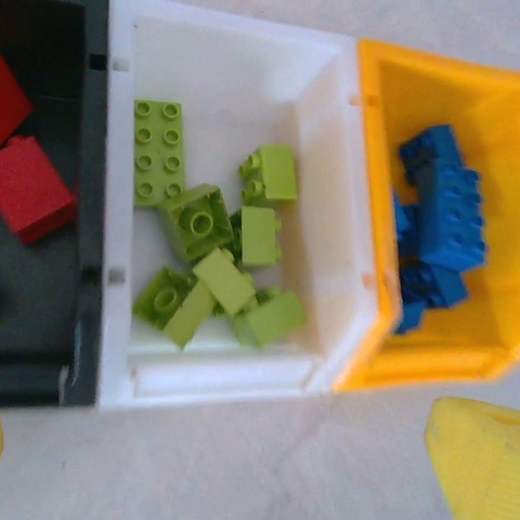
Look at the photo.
[request] Would the yellow-green lego @ (158, 145) have to shift left in the image to move horizontally toward the red lego @ (24, 184)?
1: no 2: yes
[reply] 2
[request] If you traced a finger across the picture starting from its right side, would it hit the blue lego @ (436, 143) after the yellow-green lego @ (158, 145)?
1: no 2: yes
[reply] 1
[request] Viewing this image upside down (turned, not mirrored), which side of the blue lego @ (436, 143) is the red lego @ (24, 184) on, left or right?
1: right 2: left
[reply] 1
[request] Turning the picture 90 degrees anticlockwise into portrait, which half would hold the blue plastic brick @ (450, 224), the top or bottom?
1: top 2: bottom
[reply] 1
[request] Suppose the image is rotated 180 degrees. Which of the yellow-green lego @ (158, 145) or the blue plastic brick @ (450, 224) would end up nearer the top edge?
1: the blue plastic brick 2: the yellow-green lego
[reply] 1
